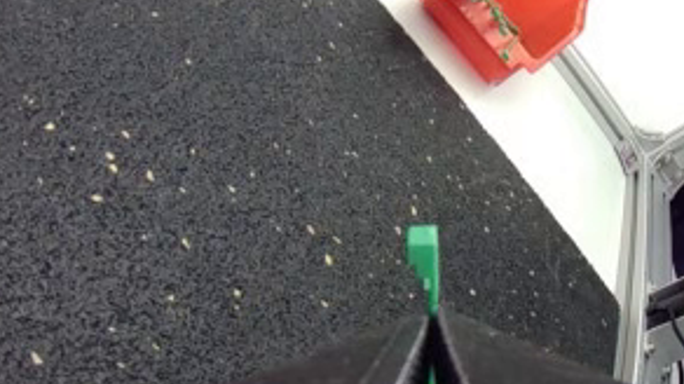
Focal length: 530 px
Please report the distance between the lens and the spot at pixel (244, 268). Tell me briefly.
266 mm or so.
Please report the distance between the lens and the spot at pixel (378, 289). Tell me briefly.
315 mm or so.
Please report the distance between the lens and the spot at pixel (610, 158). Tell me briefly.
734 mm or so.
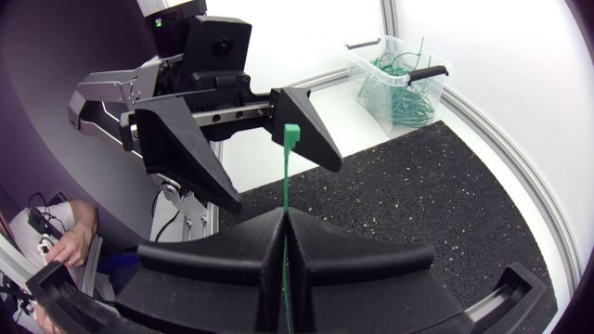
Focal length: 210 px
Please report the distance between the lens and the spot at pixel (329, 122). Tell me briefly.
572 mm or so.
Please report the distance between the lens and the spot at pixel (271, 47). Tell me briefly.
629 mm or so.
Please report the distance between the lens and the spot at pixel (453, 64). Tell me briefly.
424 mm or so.
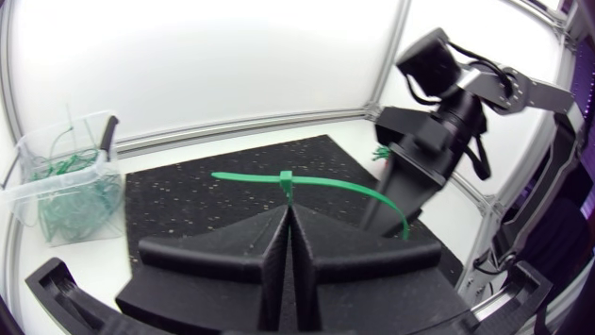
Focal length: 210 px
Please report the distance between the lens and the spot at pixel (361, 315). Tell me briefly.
33 mm or so.
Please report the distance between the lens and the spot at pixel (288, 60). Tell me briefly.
583 mm or so.
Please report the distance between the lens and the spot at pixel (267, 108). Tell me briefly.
658 mm or so.
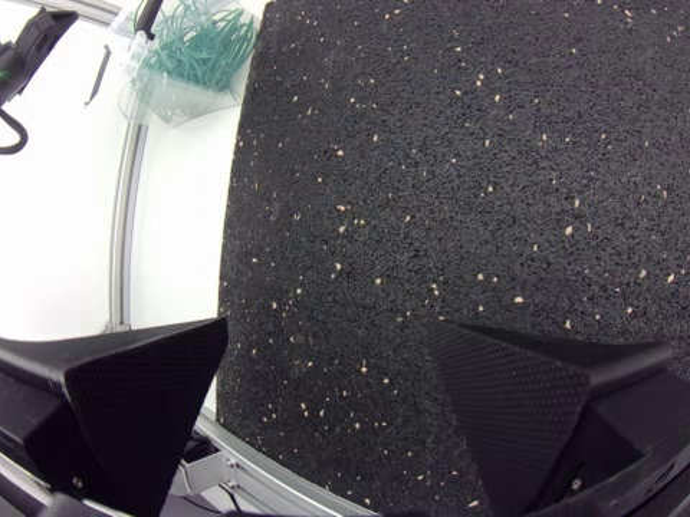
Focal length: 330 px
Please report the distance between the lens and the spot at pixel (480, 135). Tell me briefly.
214 mm or so.
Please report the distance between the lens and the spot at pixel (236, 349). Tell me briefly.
355 mm or so.
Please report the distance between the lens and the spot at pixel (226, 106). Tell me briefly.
390 mm or so.
